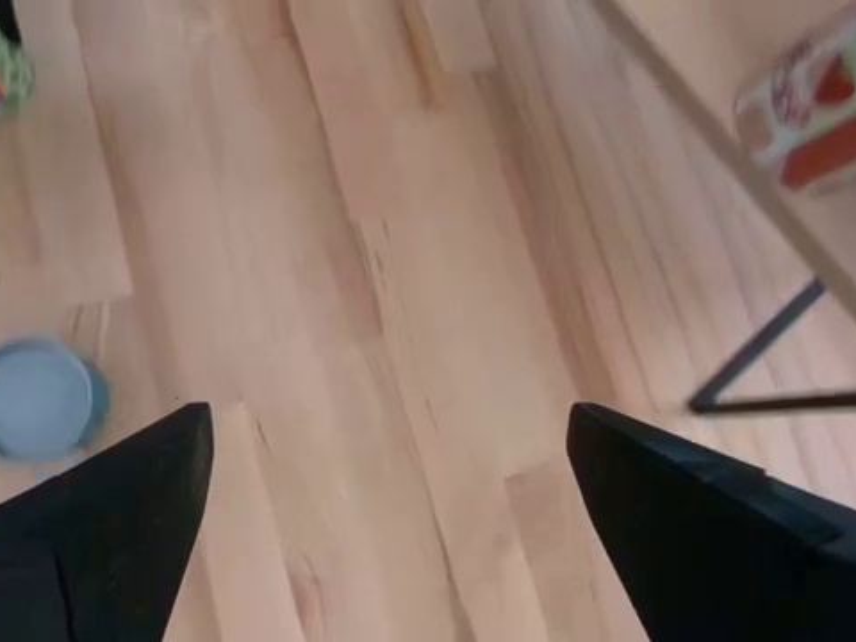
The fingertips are 24.1 cm off the table.
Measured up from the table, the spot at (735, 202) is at 0.0 cm.
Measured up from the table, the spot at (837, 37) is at 19.4 cm.
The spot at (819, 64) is 18.7 cm above the table.
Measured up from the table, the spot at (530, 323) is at 0.0 cm.
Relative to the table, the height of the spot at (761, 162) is 15.0 cm.
